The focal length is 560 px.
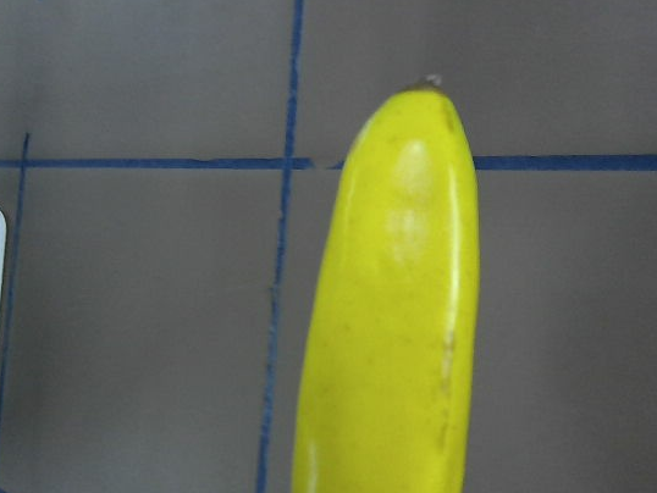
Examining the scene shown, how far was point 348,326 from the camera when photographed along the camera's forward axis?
0.438 ft

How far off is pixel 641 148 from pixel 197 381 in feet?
1.33

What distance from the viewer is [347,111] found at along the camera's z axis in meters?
0.46

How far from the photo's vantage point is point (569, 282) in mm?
369

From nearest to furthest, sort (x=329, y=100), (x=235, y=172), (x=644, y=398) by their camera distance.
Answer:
(x=644, y=398)
(x=329, y=100)
(x=235, y=172)

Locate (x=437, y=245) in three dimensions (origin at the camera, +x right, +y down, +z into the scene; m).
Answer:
(0.025, 0.000, 0.131)

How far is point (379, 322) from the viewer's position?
0.428 feet

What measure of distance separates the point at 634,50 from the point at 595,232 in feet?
0.39

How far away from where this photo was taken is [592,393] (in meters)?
0.36

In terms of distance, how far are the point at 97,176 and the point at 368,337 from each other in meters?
0.56

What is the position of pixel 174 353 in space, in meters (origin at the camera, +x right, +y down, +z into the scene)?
(-0.149, 0.103, 0.544)

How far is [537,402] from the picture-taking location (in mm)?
377

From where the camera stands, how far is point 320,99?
1.553 feet

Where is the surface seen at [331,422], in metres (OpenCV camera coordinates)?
(0.001, 0.041, 0.133)

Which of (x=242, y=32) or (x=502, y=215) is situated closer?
(x=502, y=215)

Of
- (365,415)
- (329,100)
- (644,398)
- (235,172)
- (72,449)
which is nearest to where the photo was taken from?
(365,415)

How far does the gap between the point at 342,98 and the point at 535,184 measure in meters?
0.17

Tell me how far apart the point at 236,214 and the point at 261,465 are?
219 mm

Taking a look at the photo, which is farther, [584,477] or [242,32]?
[242,32]

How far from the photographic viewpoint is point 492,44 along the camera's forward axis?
40.1 centimetres

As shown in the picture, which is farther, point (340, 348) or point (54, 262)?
point (54, 262)

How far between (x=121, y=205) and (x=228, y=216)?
0.490 feet

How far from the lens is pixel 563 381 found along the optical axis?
14.52 inches
